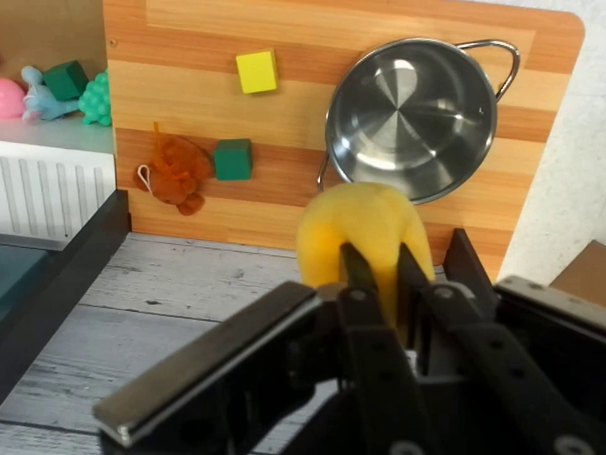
depth from camera for the counter at (295, 117)
Report lengths in inches. Use a full sentence.
The distance between the lens and the counter at (295, 117) is 16.5 inches.
dist the counter at (295, 117) to the spot at pixel (408, 67), in inches? Use a full sentence.
A string stretched from the counter at (295, 117) to the spot at pixel (408, 67) would measure 4.2 inches.
What distance separates the spot at pixel (408, 67) from the camera, in inches? Use a full sentence.
The depth at the spot at pixel (408, 67) is 15.4 inches.
Based on this photo, what's the distance between the spot at pixel (511, 111) and the spot at pixel (265, 56), in inches? Use a full sentence.
As the crow flies, the spot at pixel (511, 111) to the spot at pixel (265, 56) is 8.7 inches.
